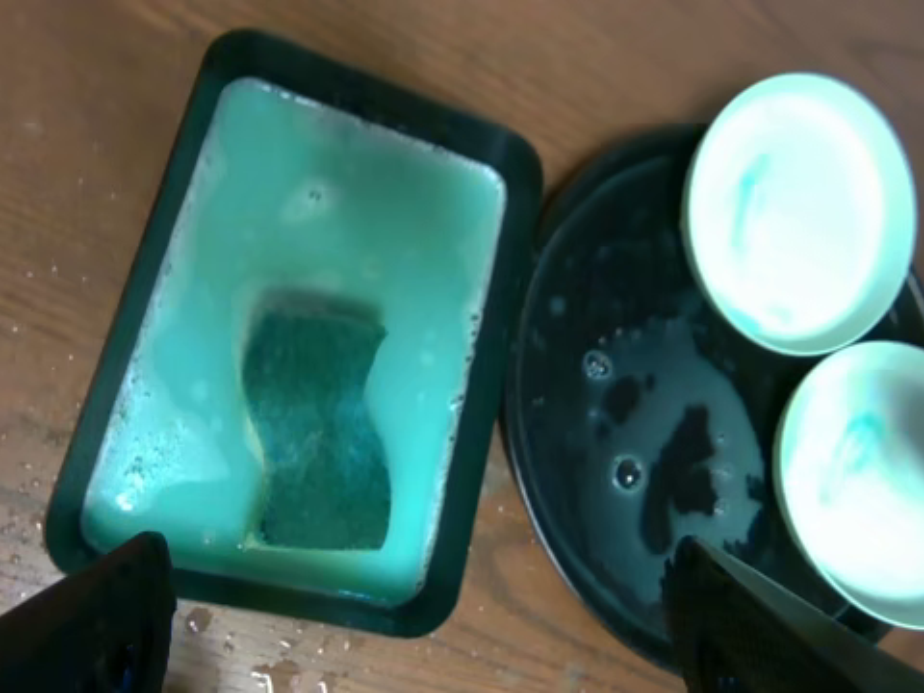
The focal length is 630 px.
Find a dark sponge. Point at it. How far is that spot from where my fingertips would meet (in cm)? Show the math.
Where the fingertips would meet: at (413, 569), depth ≈ 9.5 cm
Dark sponge: at (316, 428), depth ≈ 30.8 cm
Ahead = object depth − fingertip depth = 30.8 − 9.5 = 21.3 cm
Right of the fingertips ≈ -5.0 cm
Down from the fingertips ≈ 0.6 cm
Total distance = √(ahead² + right² + down²) = √(21.3² + (-5.0)² + 0.6²) = 21.9 cm
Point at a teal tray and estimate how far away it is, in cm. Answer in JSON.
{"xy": [359, 104], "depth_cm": 34.2}
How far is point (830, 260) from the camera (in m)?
0.44
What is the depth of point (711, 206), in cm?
40.9
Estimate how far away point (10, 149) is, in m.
0.30
